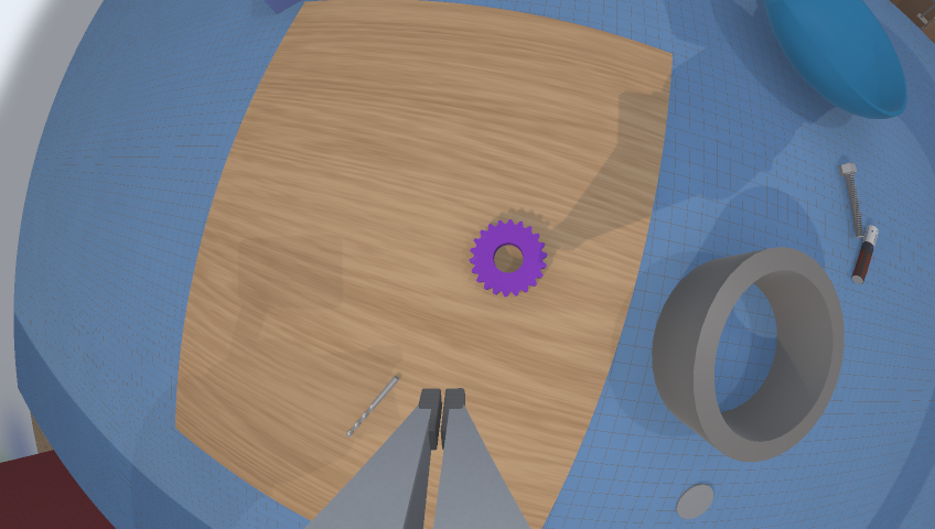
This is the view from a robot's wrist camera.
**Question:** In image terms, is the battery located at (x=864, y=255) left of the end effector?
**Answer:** no

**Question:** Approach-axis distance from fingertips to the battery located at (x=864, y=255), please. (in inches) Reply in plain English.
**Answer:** Along where the gripper points, the separation between its tips and the battery located at (x=864, y=255) is 1.7 inches.

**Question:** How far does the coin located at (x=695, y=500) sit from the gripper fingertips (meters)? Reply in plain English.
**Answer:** The straight-line distance between the gripper tips and the coin located at (x=695, y=500) is 0.175 meters.

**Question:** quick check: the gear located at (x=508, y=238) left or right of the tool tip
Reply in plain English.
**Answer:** For alignment with the gear located at (x=508, y=238), the direction of travel is right.

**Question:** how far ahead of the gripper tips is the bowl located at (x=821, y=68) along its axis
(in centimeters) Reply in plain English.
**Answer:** The approach-axis offset between the TCP and the bowl located at (x=821, y=68) is 4.6 centimeters.

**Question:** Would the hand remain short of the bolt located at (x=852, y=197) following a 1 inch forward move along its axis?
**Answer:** yes

